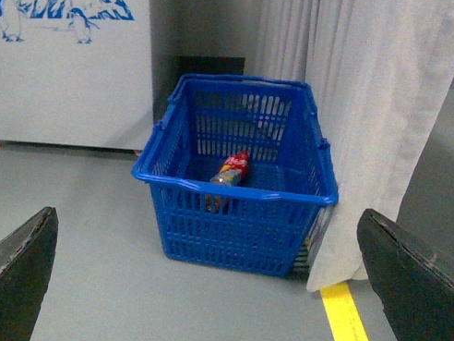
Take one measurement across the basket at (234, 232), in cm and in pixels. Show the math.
True size ≈ 32.6 cm
Edge pixels: (138, 158), (336, 186)
Size in pixels = sqrt((336 - 138)^2 + (186 - 158)^2) = 200 px
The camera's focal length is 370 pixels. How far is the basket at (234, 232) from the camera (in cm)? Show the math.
Distance from the camera = focal length * true size / size in pixels = 370 * 32.6 / 200 = 60.3 cm
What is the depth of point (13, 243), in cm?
8.2
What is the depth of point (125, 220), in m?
0.83
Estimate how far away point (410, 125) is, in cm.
49.9
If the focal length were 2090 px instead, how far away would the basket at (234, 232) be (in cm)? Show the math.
Distance from the camera = focal length * true size / size in pixels = 2090 * 32.6 / 200 = 340.7 cm
